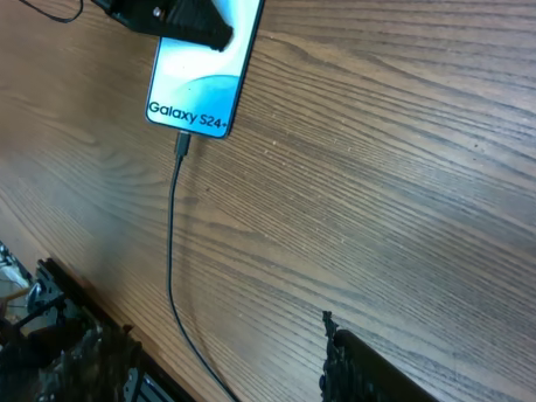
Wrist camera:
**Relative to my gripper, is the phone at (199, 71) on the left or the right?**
Going by the photo, left.

